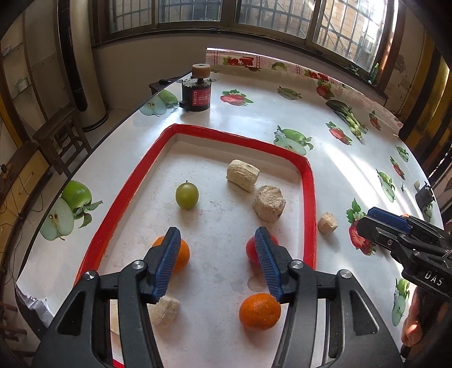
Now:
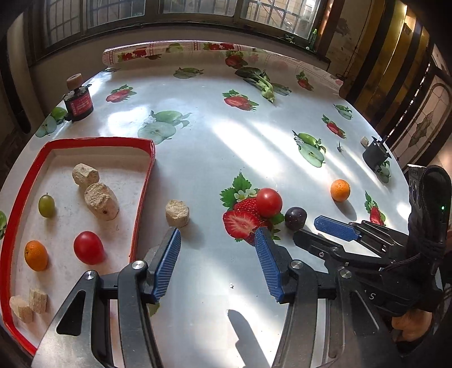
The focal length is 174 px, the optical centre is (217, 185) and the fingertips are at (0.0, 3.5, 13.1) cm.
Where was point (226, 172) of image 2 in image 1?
[347, 196]
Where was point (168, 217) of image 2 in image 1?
[326, 225]
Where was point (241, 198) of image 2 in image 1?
[357, 217]
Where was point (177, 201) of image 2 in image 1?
[330, 214]
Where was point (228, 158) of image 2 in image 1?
[345, 184]
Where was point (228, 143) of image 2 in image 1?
[343, 171]
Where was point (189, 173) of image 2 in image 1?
[325, 191]
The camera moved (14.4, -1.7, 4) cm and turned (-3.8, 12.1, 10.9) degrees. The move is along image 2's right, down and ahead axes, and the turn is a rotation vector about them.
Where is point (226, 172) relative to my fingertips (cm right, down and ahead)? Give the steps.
In image 1: (347, 196)
Lens distortion: too large to triangulate
Depth by eye ≈ 22.3 cm
Right of the camera = (x - centre x) × depth / focal length = (226 - 217) × 22.3 / 174 = 1.2 cm
Down from the camera = (y - centre y) × depth / focal length = (172 - 185) × 22.3 / 174 = -1.7 cm
Offset = (right, down, depth) - fingertips = (1.2, -1.7, 22.3) - (0.0, 3.5, 13.1) = (1.2, -5.2, 9.2) cm
Between the fingers? no
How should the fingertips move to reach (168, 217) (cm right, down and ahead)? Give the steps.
In image 1: (326, 225)
Lens distortion: too large to triangulate
Depth by eye ≈ 16.3 cm
Right of the camera = (x - centre x) × depth / focal length = (168 - 217) × 16.3 / 174 = -4.6 cm
Down from the camera = (y - centre y) × depth / focal length = (217 - 185) × 16.3 / 174 = 3.0 cm
Offset = (right, down, depth) - fingertips = (-4.6, 3.0, 16.3) - (0.0, 3.5, 13.1) = (-4.6, -0.5, 3.2) cm
Between the fingers? no
